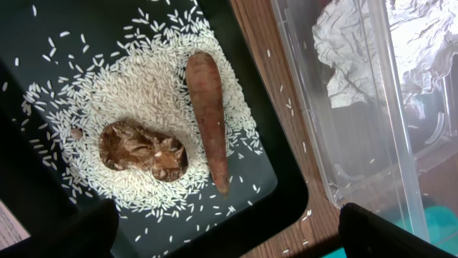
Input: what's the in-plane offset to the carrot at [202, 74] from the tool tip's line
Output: Move 1.9 centimetres left and 3.3 centimetres up.
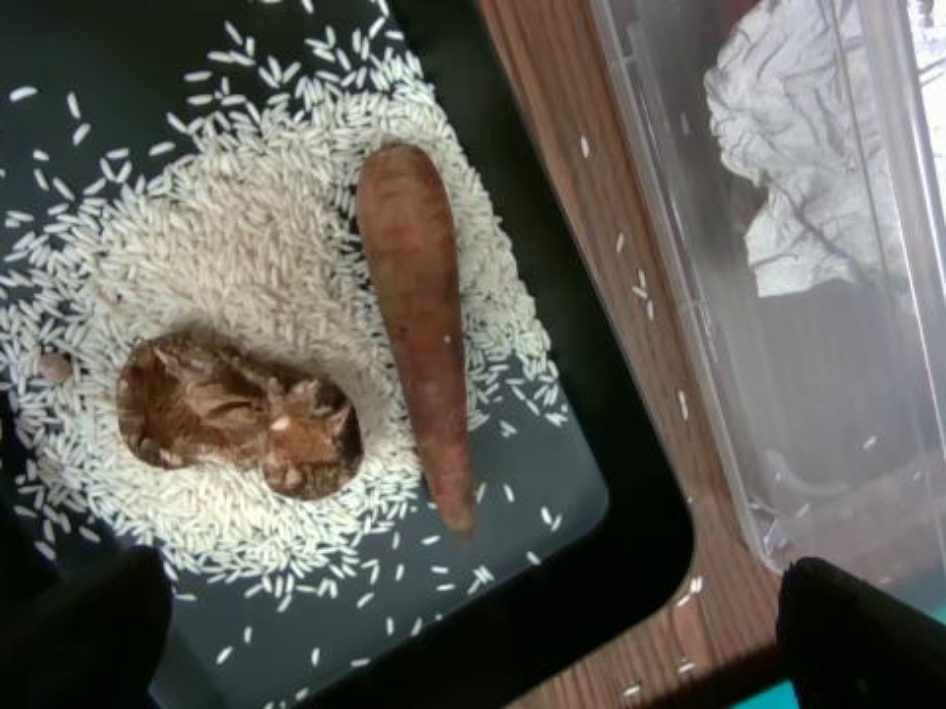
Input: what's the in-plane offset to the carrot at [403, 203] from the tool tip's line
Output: Move 1.9 centimetres left and 3.3 centimetres up.
